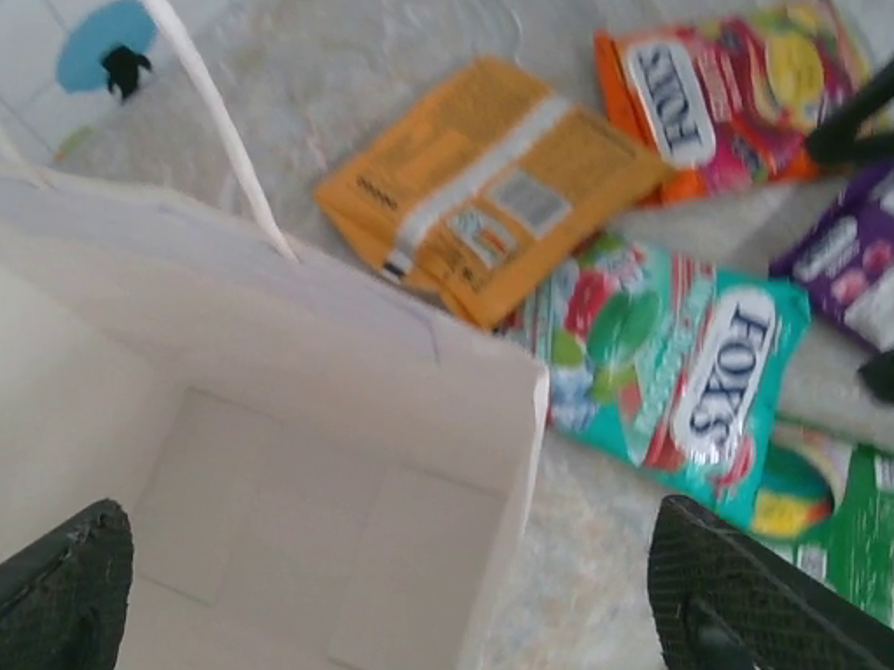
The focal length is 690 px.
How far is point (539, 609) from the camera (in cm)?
36.4
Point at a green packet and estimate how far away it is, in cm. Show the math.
Location: (669, 347)
Edge pixels: (507, 327), (775, 407)
Apparent size = sqrt((775 - 507)**2 + (407 - 327)**2) = 280 px
Physical size ~ 14.6 cm
Depth = focal length * physical size / apparent size = 690 * 14.6 / 280 = 36.0 cm
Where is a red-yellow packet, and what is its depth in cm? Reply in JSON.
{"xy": [726, 93], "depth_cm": 42.5}
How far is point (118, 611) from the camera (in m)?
0.092
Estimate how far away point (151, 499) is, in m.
0.415
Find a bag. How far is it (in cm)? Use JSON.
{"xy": [319, 536], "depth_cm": 39.4}
